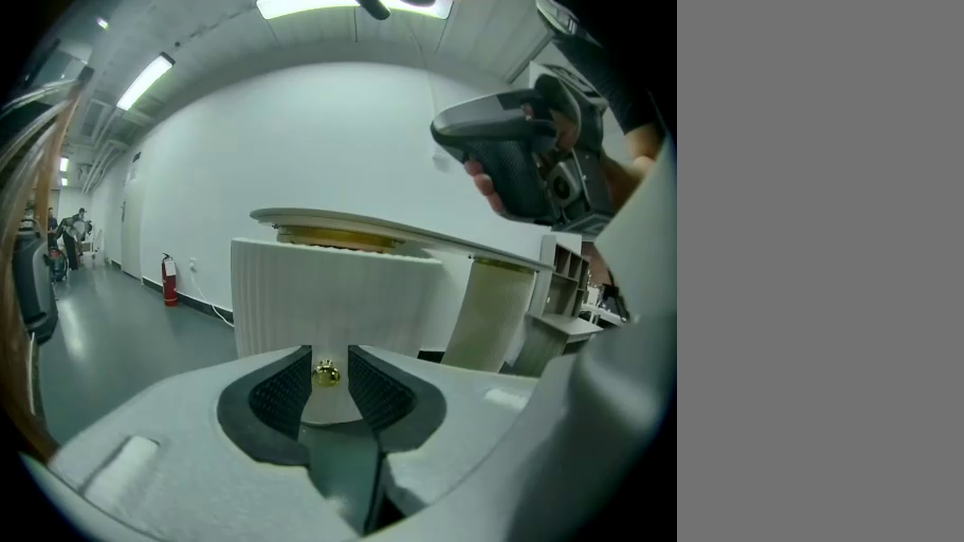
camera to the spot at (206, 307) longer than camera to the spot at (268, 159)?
yes

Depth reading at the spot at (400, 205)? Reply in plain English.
That's 836 millimetres.

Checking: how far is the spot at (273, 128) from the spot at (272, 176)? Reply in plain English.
Around 382 millimetres.

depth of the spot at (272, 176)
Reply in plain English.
Looks like 910 millimetres.

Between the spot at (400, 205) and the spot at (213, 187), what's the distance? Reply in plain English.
Best guess: 1354 millimetres.

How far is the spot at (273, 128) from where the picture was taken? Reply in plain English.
Approximately 855 millimetres.

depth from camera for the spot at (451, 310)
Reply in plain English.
The depth is 878 millimetres.

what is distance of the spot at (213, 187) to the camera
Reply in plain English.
The camera is 975 millimetres from the spot at (213, 187).

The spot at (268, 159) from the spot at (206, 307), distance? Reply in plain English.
~1279 millimetres

